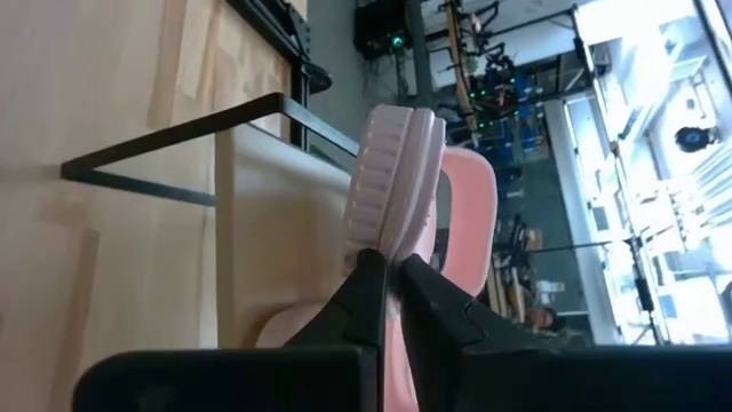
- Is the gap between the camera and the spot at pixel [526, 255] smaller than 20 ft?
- Yes
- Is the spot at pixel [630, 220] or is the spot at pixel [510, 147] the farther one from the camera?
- The spot at pixel [510, 147]
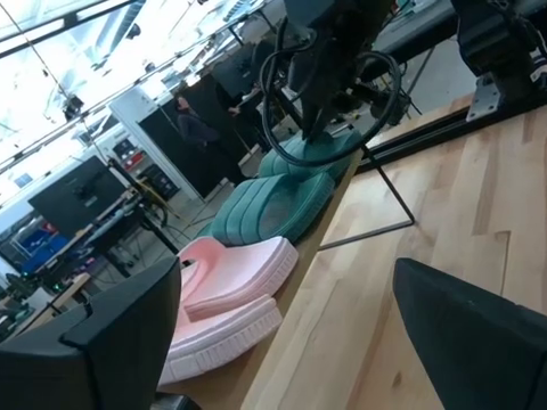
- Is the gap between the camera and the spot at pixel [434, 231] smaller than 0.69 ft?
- No
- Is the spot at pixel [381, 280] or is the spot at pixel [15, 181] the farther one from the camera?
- The spot at pixel [15, 181]
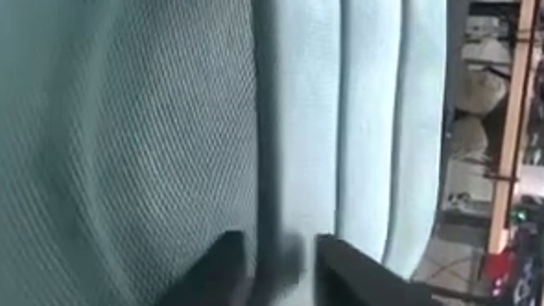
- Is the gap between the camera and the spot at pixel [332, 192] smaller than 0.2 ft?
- No
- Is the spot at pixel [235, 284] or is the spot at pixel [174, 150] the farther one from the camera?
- The spot at pixel [174, 150]
